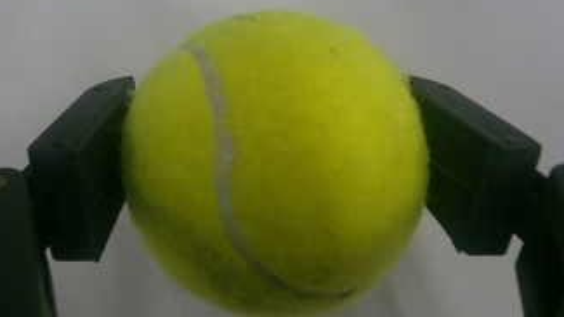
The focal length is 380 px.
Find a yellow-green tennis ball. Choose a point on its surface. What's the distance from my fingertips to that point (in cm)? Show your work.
Where the fingertips would meet: at (268, 130), depth ~ 11.2 cm
Yellow-green tennis ball: at (276, 155), depth ~ 6.3 cm
Forward = object depth - fingertip depth = 6.3 - 11.2 = -4.9 cm
Right of the fingertips ~ -0.3 cm
Down from the fingertips ~ 0.1 cm
Distance = sqrt(forward**2 + right**2 + down**2) = sqrt((-4.9)**2 + (-0.3)**2 + 0.1**2) = 4.9 cm
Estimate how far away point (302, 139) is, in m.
0.063
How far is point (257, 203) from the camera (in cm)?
6.2
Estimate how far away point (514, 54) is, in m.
0.122
